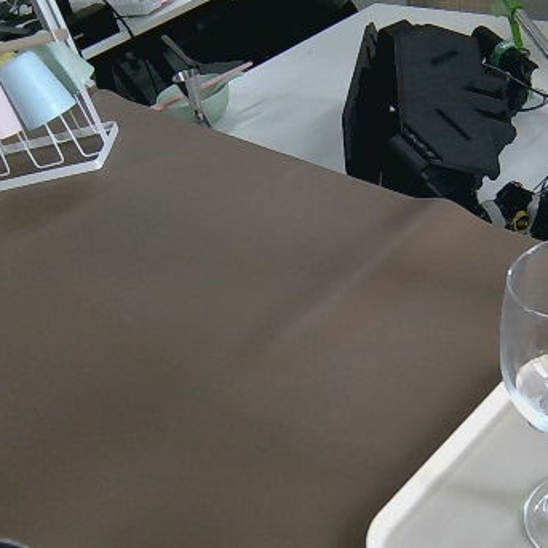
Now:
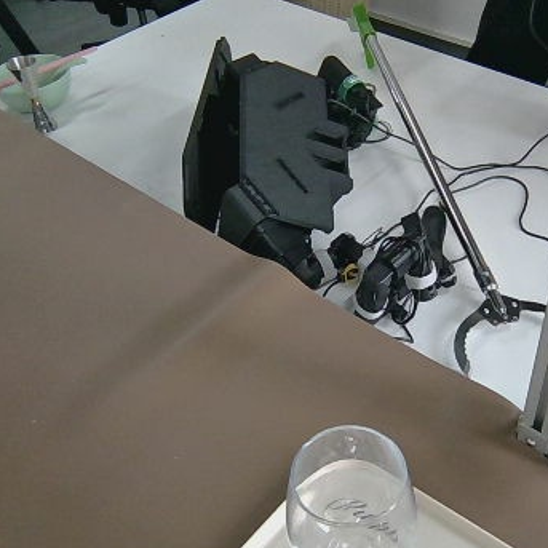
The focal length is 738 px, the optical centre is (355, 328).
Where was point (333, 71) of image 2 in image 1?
[483, 39]
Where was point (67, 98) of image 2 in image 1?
[227, 111]
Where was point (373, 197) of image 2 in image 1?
[536, 155]
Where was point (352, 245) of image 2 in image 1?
[520, 192]
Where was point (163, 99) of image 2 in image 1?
[316, 101]
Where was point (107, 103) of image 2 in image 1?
[264, 111]
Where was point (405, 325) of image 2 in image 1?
out of view
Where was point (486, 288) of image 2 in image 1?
out of view
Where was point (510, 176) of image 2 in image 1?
out of view
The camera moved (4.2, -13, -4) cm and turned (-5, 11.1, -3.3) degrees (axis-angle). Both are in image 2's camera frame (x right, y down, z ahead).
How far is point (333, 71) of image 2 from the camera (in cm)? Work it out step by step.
Same point in image 1: (483, 39)
Lens distortion: small
Without the rotation = (483, 39) rotated by (5, -11.1, 3.3) degrees = (359, -28)
Parallax in y = -28 - 71 = -99 px
Pixels from centre = -28 - 328 = -356 px
Depth = (focal length * move down - pixels from centre * move ahead) / parallax = (738 * (-13) - (-356) * (-4)) / (-99) = (-9594 - 1424) / (-99) = -11018 / (-99) = 111.3 cm
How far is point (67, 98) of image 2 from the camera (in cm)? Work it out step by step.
Same point in image 1: (227, 111)
Lens distortion: small
Without the rotation = (227, 111) rotated by (5, -11.1, 3.3) degrees = (82, 13)
Parallax in y = 13 - 98 = -85 px
Pixels from centre = 13 - 328 = -315 px
Depth = (focal length * move down - pixels from centre * move ahead) / parallax = (738 * (-13) - (-315) * (-4)) / (-85) = (-9594 - 1260) / (-85) = -10854 / (-85) = 127.7 cm
